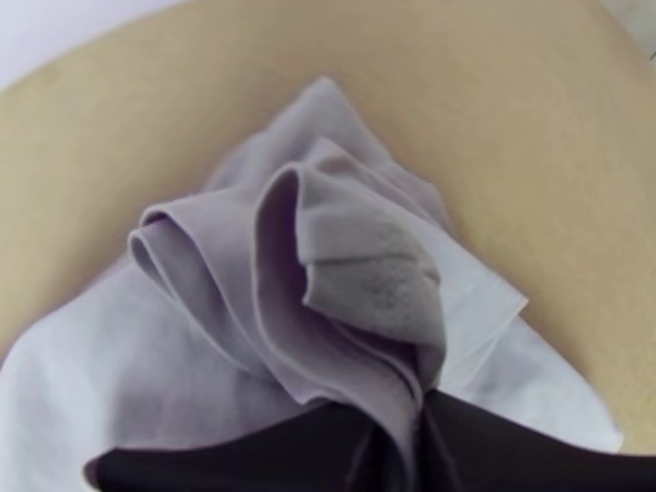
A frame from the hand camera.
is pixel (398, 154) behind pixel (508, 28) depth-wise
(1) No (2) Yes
(1)
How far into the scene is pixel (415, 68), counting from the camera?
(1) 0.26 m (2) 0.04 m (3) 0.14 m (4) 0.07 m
(1)
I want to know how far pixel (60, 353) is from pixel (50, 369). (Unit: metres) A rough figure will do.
0.01 m.
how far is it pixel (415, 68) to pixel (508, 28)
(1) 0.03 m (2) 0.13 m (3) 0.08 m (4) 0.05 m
(2)
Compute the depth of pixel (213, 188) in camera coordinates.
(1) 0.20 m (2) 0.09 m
(1)
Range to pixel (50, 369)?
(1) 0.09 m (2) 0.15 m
(2)
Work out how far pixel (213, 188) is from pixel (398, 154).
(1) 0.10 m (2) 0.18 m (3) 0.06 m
(1)
